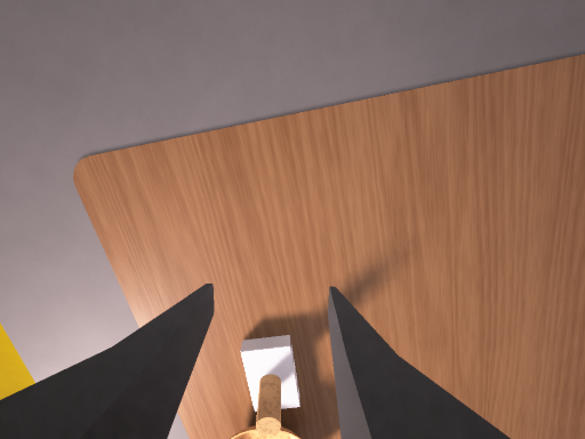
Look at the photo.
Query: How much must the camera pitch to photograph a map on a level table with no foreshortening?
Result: 23 degrees.
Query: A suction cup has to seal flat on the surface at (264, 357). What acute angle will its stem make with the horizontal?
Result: 90 degrees.
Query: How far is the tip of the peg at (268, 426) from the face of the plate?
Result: 38 millimetres.
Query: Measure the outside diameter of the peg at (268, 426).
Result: 18 millimetres.
